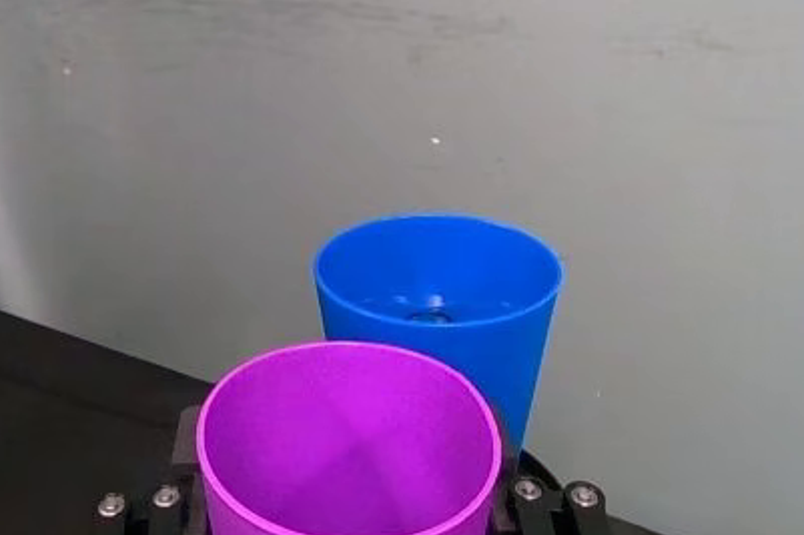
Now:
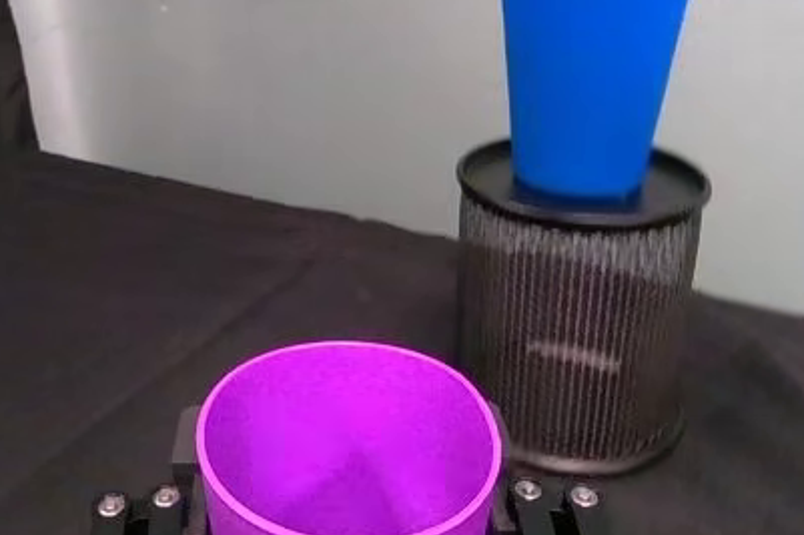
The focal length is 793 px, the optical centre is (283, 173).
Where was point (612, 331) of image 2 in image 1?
out of view
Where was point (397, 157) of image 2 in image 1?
[322, 234]
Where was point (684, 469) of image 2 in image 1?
out of view
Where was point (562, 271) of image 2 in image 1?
out of view
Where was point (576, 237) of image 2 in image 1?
out of view
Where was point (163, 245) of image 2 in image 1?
[19, 454]
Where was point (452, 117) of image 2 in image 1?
[376, 197]
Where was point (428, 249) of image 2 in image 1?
hidden
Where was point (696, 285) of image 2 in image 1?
[639, 376]
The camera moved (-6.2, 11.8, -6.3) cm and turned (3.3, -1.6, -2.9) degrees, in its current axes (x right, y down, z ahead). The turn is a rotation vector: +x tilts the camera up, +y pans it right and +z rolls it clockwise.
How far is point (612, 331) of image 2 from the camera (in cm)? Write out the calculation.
In image 1: out of view, so can't triangulate
Depth by eye ≈ 25.4 cm
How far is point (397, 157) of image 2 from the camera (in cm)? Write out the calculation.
In image 1: (322, 234)
Lens distortion: small
Corrected for the turn = (322, 234) rotated by (-3.3, 1.6, 2.9) degrees = (340, 283)
Parallax in y = 283 - 157 = 126 px
Pixels from centre = 283 - 173 = 110 px
Depth = (focal length × move down - pixels from centre × move ahead) / parallax = (793 × 11.8 - 110 × (-6.3)) / 126 = (9357.4 - (-693)) / 126 = 10050.4 / 126 = 79.8 cm
